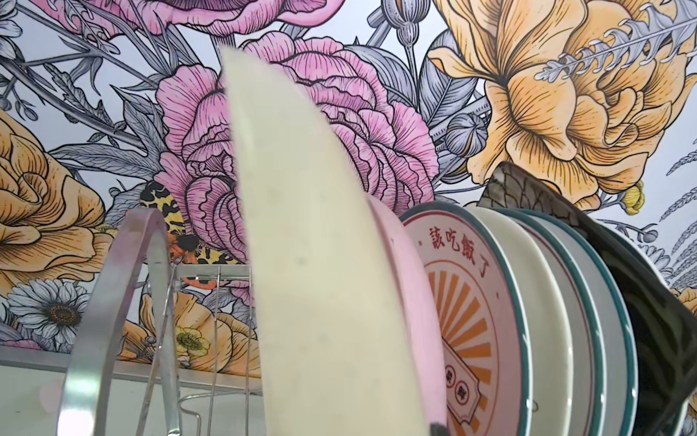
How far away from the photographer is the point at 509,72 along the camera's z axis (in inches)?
15.32

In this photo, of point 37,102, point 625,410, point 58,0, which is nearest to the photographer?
point 625,410

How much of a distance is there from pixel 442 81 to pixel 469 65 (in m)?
0.032

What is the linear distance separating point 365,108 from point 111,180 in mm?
311

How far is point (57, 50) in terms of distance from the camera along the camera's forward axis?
0.418 meters

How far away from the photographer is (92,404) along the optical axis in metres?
0.149

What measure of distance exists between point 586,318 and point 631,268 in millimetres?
42

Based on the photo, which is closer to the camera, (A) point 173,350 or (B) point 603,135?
(A) point 173,350

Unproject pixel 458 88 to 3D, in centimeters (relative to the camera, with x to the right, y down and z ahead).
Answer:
(12.5, -13.4, 40.2)

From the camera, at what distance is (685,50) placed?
360 mm

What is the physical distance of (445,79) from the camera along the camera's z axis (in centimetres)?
39.8

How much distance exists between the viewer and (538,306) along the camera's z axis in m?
0.169

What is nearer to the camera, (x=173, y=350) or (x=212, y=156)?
(x=173, y=350)

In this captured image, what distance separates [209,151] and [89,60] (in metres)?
0.129

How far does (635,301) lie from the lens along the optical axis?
0.175 meters

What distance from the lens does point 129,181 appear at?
0.481 meters

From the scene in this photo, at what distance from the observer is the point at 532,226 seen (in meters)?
0.214

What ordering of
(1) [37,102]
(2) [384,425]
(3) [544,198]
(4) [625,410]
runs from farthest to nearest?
(1) [37,102], (3) [544,198], (4) [625,410], (2) [384,425]

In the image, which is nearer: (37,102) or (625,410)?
(625,410)

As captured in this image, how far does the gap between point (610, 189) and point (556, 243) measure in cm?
33.5

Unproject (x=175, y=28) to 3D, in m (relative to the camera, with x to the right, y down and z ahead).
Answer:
(-0.165, -0.173, 0.400)

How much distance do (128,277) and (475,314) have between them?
0.177 m

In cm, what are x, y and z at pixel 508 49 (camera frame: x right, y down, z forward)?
(17.4, -16.8, 37.9)
